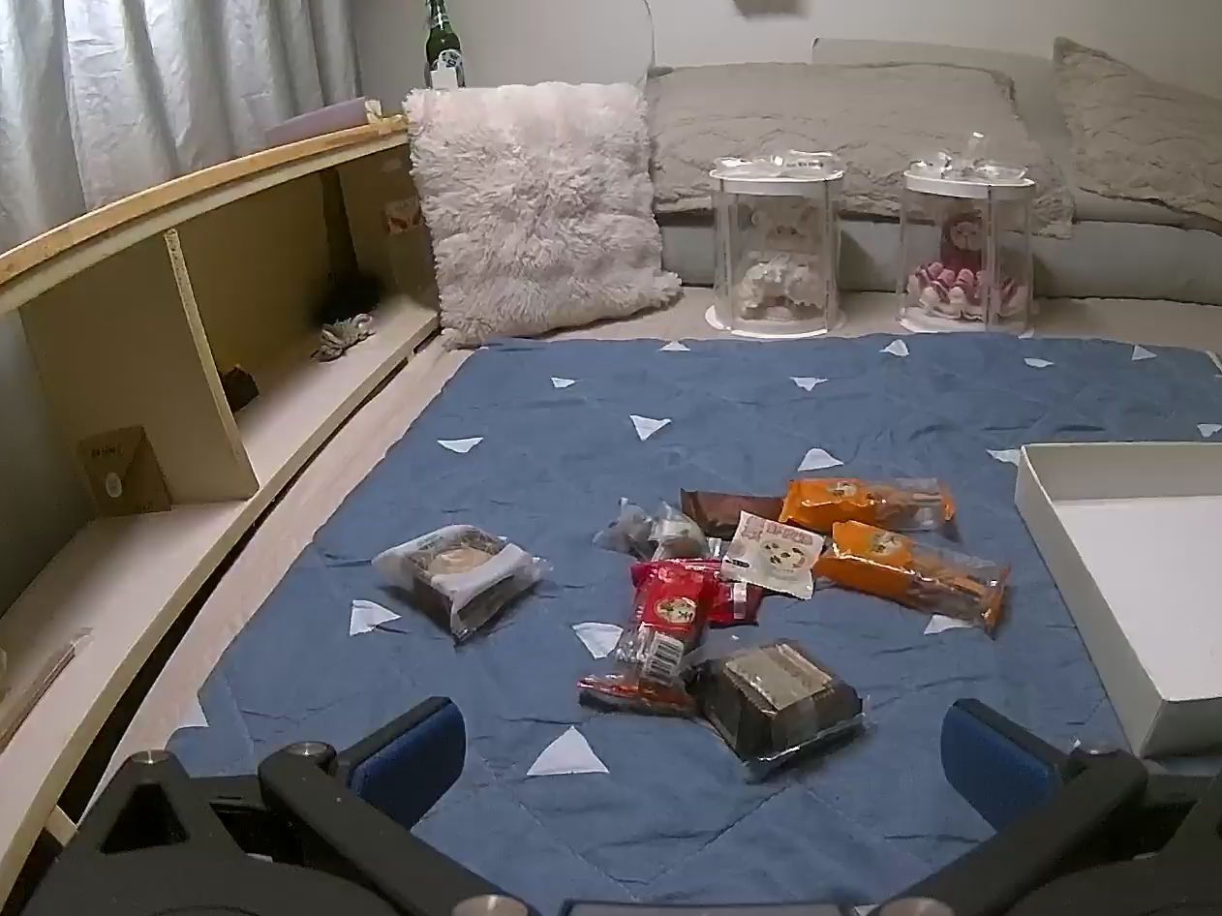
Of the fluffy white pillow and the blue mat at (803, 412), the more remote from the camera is the fluffy white pillow.
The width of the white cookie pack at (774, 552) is 60 mm.
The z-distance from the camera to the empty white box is 452 mm.
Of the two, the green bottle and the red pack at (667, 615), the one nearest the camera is the red pack.
